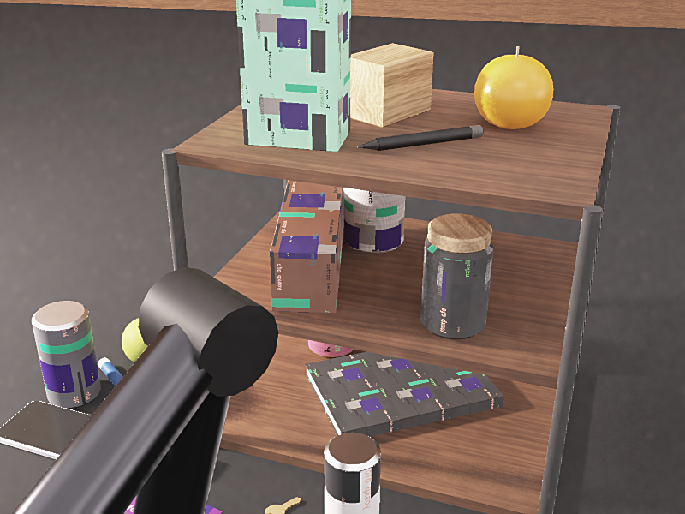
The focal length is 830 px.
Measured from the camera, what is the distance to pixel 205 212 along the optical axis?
1.554m

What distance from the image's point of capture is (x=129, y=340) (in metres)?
1.087

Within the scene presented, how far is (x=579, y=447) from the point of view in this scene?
3.192 ft

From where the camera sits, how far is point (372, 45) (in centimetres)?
270.0

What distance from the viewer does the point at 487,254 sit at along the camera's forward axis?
0.796 m

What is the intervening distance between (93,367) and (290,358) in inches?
9.95

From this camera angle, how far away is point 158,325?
55.7 cm

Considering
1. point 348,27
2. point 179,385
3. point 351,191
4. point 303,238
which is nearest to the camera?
point 179,385

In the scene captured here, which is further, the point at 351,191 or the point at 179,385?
the point at 351,191

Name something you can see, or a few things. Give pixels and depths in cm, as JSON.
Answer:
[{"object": "block", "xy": [390, 84], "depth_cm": 85.9}, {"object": "jar", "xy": [456, 276], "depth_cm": 79.4}, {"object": "book", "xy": [396, 392], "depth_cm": 101.9}, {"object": "can", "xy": [67, 354], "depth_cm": 99.5}]

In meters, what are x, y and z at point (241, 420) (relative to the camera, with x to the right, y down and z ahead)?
(-0.121, 0.196, 0.996)

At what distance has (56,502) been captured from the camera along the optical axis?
452 millimetres

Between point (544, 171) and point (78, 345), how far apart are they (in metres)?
0.586

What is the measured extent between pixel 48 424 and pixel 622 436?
0.688 metres

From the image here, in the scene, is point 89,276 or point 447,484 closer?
point 447,484

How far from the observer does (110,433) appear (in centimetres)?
48.3

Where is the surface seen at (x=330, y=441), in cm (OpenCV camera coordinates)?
(-1.1, 17.3, 77.9)

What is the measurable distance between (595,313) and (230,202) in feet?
2.348
